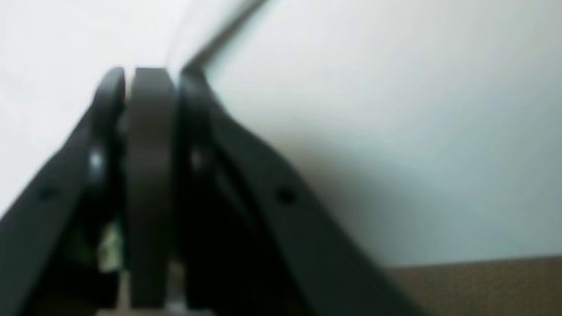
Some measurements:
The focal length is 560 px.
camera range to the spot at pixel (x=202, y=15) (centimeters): 13
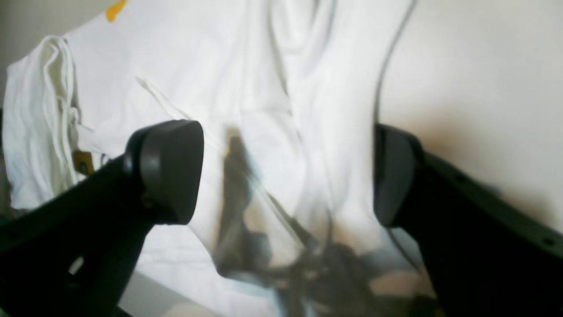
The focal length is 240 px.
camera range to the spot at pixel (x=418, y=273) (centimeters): 11
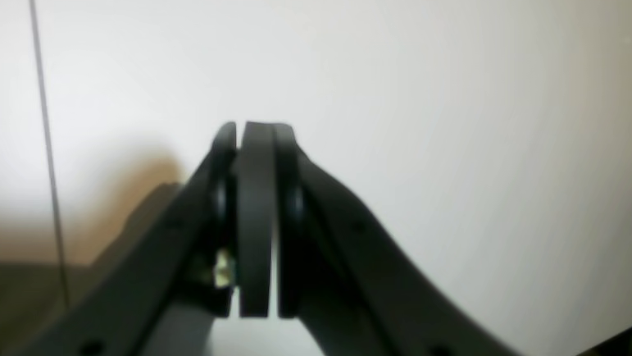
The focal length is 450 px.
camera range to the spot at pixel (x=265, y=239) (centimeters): 9
